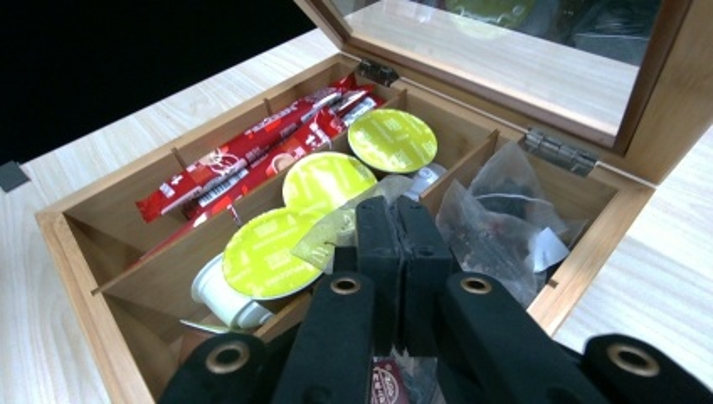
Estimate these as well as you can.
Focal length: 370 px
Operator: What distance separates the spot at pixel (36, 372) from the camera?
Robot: 8.5 inches
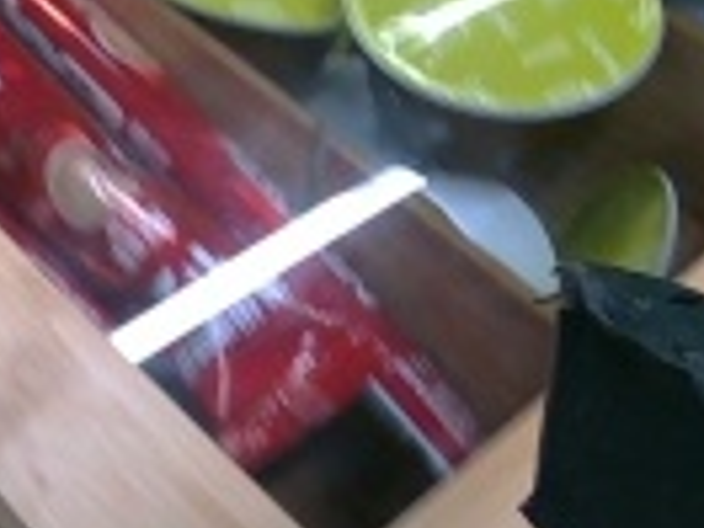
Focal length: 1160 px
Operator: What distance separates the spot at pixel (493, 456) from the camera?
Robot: 5.4 inches
